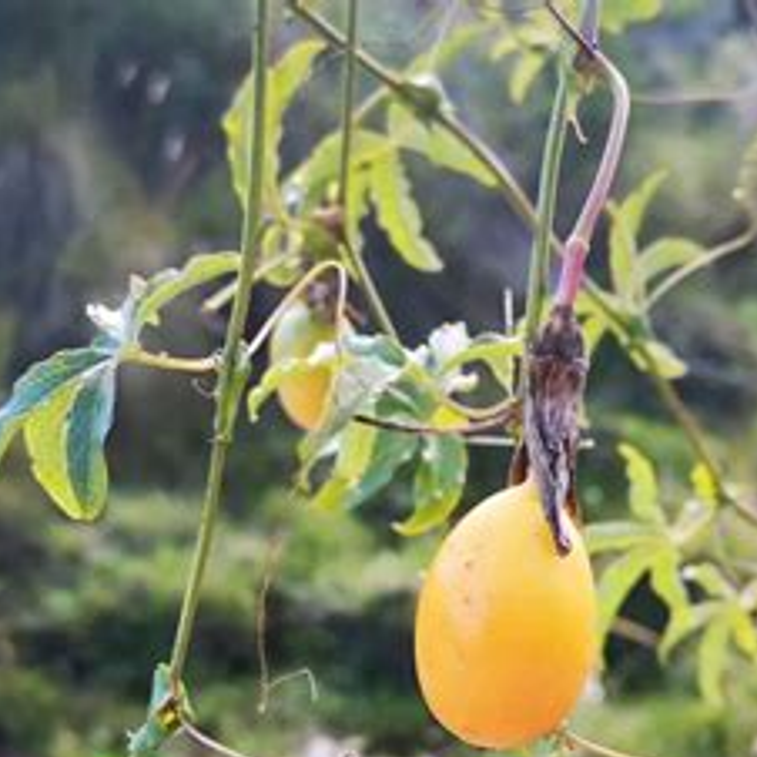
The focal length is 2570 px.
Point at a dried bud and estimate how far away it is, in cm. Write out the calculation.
Pixel: (557, 417)
Endpoints: (557, 306), (557, 547)
Apparent size = 547 - 306 = 241 px
Actual size ≈ 4.6 cm
Distance from the camera = focal length · actual size / apparent size = 2570 · 4.6 / 241 = 49.1 cm
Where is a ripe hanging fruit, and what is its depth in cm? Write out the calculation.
Pixel: (504, 624)
Endpoints: (494, 745), (520, 484)
Apparent size = √((520 - 494)² + (745 - 484)²) = 262 px
Actual size ≈ 5.0 cm
Distance from the camera = focal length · actual size / apparent size = 2570 · 5.0 / 262 = 49.0 cm
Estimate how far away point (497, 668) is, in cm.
48.9
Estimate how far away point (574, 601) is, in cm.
49.3
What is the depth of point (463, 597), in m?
0.490
